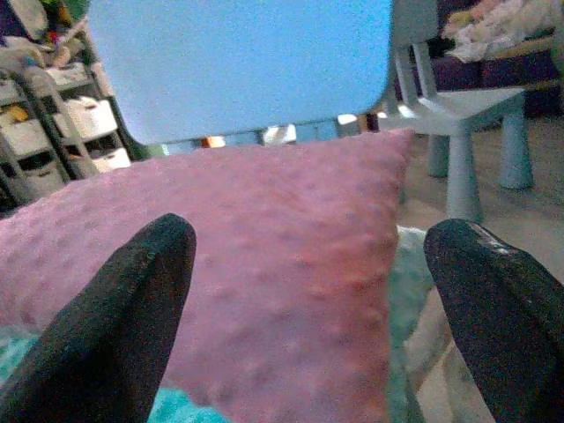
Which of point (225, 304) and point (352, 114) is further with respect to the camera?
point (352, 114)

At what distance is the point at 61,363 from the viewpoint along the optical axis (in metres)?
0.06

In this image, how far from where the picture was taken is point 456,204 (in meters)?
0.91

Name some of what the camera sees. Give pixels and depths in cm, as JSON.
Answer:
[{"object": "pillow", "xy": [263, 264], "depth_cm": 17.6}]

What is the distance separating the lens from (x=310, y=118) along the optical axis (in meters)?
0.34

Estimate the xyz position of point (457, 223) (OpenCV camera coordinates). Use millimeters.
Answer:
(47, 4, 96)

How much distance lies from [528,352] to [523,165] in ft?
3.74

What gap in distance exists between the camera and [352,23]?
293mm

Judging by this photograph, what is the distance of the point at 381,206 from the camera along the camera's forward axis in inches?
8.83

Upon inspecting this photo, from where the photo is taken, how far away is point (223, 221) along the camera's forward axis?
21.8cm

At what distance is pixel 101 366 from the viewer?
58 millimetres

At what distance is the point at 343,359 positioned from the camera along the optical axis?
14.8 cm

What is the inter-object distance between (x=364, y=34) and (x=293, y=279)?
225 millimetres

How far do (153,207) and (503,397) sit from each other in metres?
0.24

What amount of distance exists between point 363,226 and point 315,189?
4.7cm

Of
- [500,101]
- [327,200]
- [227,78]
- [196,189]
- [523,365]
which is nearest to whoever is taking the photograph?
[523,365]

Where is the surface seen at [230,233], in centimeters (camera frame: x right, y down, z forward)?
(-2.9, 1.4, 20.3)

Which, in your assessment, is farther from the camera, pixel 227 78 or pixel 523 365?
pixel 227 78
